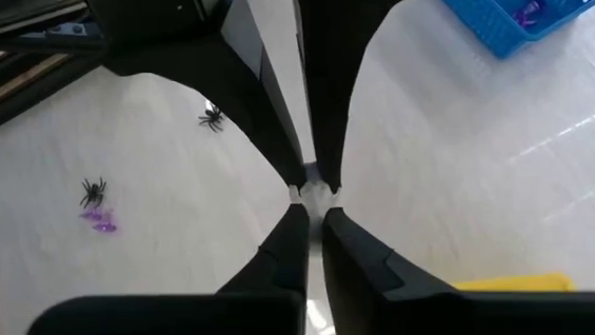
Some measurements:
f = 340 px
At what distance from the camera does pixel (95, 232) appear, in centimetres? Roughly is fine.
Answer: About 34 centimetres.
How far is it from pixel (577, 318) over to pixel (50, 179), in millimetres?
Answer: About 442 millimetres, straight-line.
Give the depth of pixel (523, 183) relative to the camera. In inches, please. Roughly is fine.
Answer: Somewhere near 11 inches.
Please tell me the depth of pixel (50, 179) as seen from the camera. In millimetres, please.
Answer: I'd estimate 362 millimetres.
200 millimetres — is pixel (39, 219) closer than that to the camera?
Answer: no
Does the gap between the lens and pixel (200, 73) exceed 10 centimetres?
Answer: no
